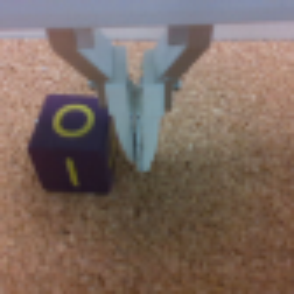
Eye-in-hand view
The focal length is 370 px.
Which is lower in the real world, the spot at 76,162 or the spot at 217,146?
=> the spot at 217,146
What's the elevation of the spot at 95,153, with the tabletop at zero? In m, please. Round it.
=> about 0.03m
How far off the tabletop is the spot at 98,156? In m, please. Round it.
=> about 0.03m
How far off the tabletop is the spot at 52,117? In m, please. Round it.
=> about 0.04m
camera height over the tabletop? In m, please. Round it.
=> about 0.16m
